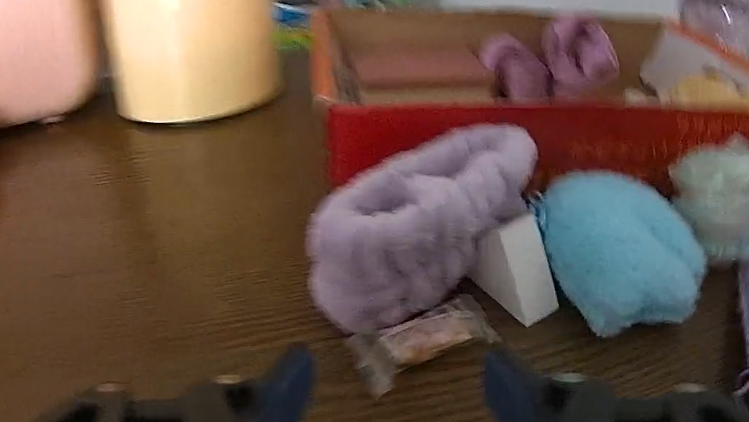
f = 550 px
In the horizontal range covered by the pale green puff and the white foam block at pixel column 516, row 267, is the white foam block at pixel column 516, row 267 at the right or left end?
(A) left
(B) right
A
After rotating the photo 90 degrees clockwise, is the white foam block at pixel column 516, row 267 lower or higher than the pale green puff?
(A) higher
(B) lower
A
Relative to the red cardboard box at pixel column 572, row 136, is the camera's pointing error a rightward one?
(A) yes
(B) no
B
